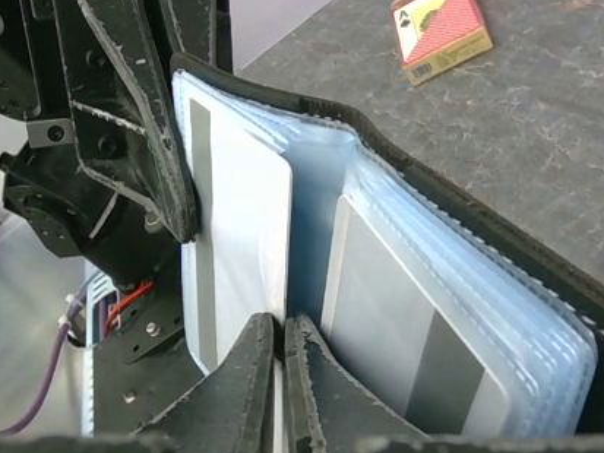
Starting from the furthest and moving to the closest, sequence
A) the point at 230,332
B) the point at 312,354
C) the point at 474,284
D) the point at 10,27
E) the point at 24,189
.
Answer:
the point at 24,189 > the point at 10,27 > the point at 230,332 > the point at 312,354 > the point at 474,284

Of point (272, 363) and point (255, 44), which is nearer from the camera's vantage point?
point (272, 363)

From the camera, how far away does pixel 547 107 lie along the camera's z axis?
407 millimetres

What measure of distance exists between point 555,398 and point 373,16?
22.54 inches

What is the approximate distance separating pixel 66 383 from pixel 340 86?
1.121 ft

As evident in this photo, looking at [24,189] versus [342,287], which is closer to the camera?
[342,287]

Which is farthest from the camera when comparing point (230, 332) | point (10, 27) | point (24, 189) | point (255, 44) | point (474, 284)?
point (255, 44)

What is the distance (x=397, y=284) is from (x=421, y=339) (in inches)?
0.40

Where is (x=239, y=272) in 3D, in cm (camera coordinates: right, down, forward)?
(-1.6, 1.2, 15.7)

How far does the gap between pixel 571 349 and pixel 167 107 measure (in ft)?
0.430

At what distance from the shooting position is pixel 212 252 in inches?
6.67

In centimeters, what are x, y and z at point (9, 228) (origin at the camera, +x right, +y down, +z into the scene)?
(-36.7, 0.3, 78.3)

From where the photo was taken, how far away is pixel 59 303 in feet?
1.950

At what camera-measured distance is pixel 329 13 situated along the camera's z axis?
26.10 inches

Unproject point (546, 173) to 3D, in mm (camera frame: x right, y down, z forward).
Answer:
(143, -31, 374)

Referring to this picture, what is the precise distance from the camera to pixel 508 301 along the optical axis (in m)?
0.086

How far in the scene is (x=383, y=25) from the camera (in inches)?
23.12

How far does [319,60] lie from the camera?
614mm

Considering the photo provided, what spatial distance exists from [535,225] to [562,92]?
0.349 feet

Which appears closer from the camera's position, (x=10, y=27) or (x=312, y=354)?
(x=312, y=354)

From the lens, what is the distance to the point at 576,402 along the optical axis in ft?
0.263

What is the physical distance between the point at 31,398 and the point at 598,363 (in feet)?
1.745

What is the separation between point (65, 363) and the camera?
524 mm
